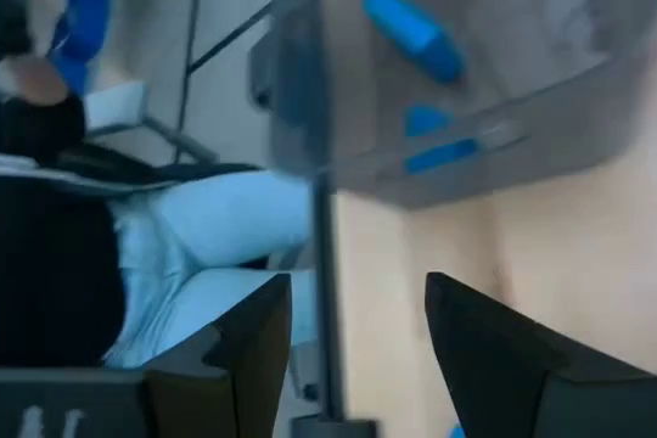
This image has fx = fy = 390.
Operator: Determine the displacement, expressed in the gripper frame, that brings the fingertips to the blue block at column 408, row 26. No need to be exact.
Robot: right: 3 cm, up: 8 cm and forward: 12 cm
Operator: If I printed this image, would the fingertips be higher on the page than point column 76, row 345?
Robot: yes
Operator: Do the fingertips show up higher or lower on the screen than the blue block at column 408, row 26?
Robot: lower
